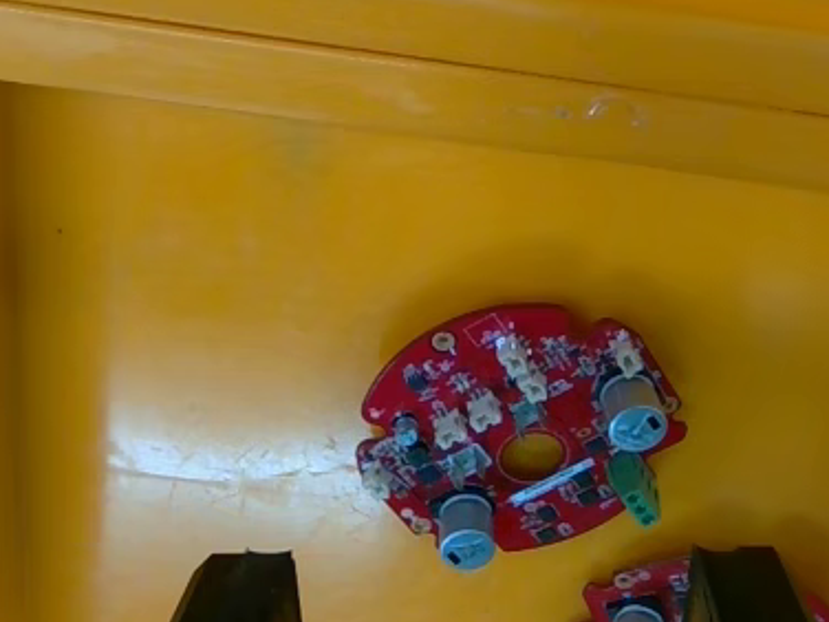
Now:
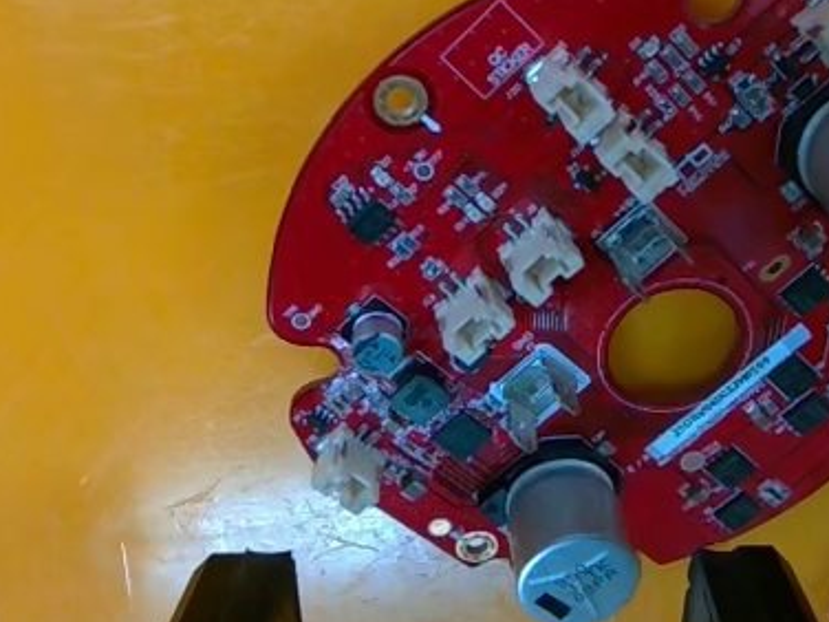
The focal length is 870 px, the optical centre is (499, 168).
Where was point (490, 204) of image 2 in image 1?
[468, 385]
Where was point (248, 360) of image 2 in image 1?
[336, 417]
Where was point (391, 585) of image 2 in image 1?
[371, 535]
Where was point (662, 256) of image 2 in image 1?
[535, 419]
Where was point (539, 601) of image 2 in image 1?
[448, 555]
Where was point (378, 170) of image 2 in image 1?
[426, 364]
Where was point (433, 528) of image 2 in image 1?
[403, 512]
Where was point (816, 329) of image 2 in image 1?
[598, 461]
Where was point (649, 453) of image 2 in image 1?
[511, 499]
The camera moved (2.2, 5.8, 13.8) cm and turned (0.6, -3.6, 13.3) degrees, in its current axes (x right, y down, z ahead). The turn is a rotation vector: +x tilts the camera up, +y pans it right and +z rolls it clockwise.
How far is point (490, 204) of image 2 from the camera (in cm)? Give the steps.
Same point in image 1: (468, 385)
Lens distortion: small
Without the rotation = (468, 385) rotated by (-0.6, 3.6, -13.3) degrees = (574, 390)
Parallax in y = 390 - 204 = 186 px
Pixels from centre = 390 - 168 = 222 px
Depth = (focal length × move down - pixels from centre × move ahead) / parallax = (870 × 5.8 - 222 × 13.8) / 186 = (5046 - 3063.6) / 186 = 1982.4 / 186 = 10.7 cm
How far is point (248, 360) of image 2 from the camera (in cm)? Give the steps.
Same point in image 1: (336, 417)
Lens distortion: small
Without the rotation = (336, 417) rotated by (-0.6, 3.6, -13.3) degrees = (453, 449)
Parallax in x = 453 - 248 = 205 px
Pixels from centre = 453 - 499 = -46 px
Depth = (focal length × move right - pixels from centre × move ahead) / parallax = (870 × 2.2 - (-46) × 13.8) / 205 = (1914 - (-634.8)) / 205 = 2548.8 / 205 = 12.4 cm
